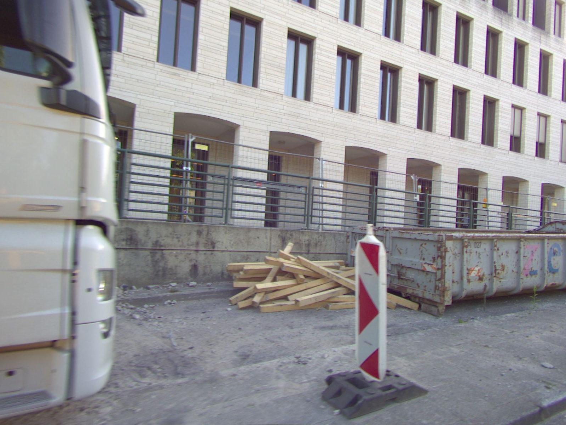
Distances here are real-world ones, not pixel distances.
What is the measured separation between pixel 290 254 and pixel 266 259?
1629mm

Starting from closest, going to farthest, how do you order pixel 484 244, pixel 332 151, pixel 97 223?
pixel 97 223
pixel 484 244
pixel 332 151

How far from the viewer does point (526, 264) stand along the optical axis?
6.58m

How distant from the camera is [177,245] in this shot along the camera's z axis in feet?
21.5

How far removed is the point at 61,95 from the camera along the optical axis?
1.98 metres

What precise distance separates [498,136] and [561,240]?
1524 centimetres

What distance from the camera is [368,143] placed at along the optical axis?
51.6 feet

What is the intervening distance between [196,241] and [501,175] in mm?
21179

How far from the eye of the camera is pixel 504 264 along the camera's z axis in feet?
20.6

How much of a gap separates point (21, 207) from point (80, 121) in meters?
0.58

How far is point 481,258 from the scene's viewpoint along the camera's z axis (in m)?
6.00

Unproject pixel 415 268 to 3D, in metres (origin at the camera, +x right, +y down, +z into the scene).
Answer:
(2.22, 0.90, 5.90)

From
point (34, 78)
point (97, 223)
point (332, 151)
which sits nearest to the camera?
point (34, 78)

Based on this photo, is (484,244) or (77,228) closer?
(77,228)

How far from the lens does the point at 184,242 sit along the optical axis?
6570 millimetres

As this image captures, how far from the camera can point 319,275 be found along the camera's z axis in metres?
6.49

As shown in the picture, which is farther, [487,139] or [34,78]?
[487,139]

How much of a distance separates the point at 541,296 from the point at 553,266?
2.02 feet

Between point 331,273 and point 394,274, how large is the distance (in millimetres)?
1146

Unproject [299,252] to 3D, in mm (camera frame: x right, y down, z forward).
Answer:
(369, 867, 7856)

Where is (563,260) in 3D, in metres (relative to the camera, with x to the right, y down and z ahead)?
(5.60, 0.93, 7.09)

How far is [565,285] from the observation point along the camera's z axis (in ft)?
27.0

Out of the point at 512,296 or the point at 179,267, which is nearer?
the point at 179,267
